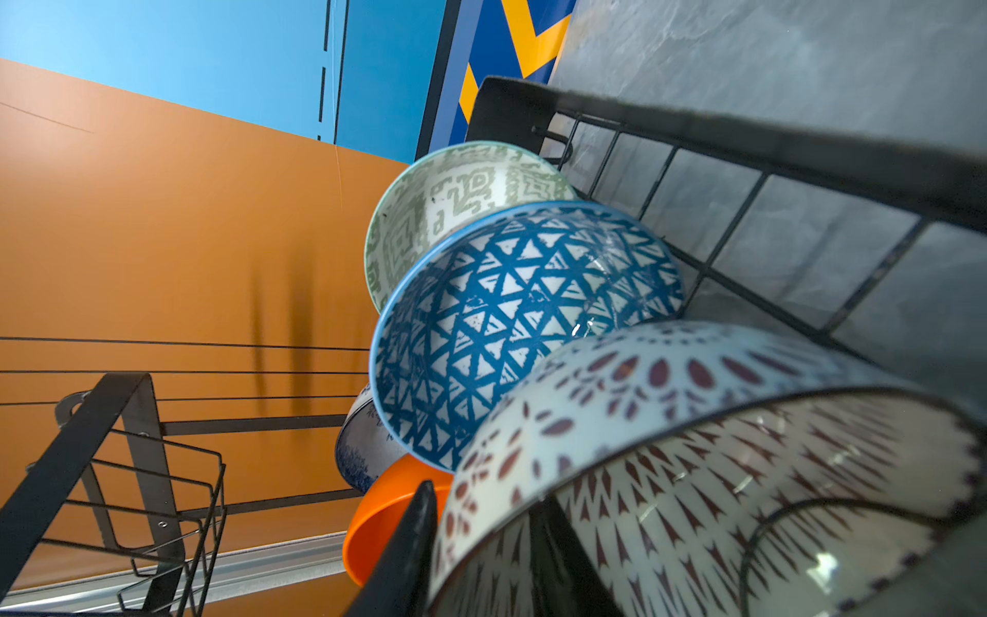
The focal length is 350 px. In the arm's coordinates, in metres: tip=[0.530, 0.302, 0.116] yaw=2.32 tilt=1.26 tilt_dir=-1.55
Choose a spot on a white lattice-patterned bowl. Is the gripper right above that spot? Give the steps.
White lattice-patterned bowl: at (695, 479)
Spot straight below the gripper: (672, 467)
Offset right in the image ≈ 0.007 m
Offset up in the image ≈ -0.003 m
Image right, in the arm's axes = (cos(yaw), sin(yaw)) = (cos(2.32), sin(2.32)) = (-0.681, 0.732)
Image up, in the arm's axes = (-sin(yaw), cos(yaw)) = (-0.732, -0.681)
Move = offset right * image right + offset up * image up = 0.007 * (-0.681, 0.732) + (-0.003) * (-0.732, -0.681) = (-0.003, 0.007) m
New position = tip + move = (0.530, 0.302) + (-0.003, 0.007) = (0.527, 0.309) m
Distance to move = sqrt((-0.003)^2 + 0.007^2) = 0.008 m
Lined up (within 0.02 m)? 0.008 < 0.02, so yes
